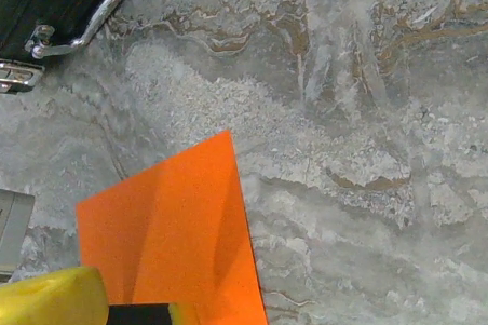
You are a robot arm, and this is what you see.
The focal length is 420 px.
Centering the tool tip on the partly orange paper sheet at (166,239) calls for a sideways translation of 8.9 centimeters left.
To be level with the partly orange paper sheet, the gripper must still advance 13.9 centimeters.
